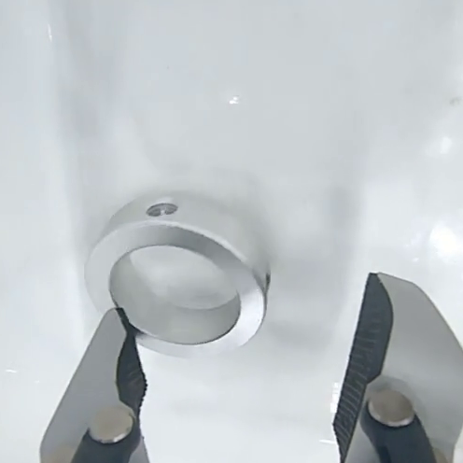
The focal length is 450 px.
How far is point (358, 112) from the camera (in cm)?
10.3
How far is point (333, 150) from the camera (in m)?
0.11
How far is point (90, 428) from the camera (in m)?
0.09
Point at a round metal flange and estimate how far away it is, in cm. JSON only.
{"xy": [176, 222], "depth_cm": 11.7}
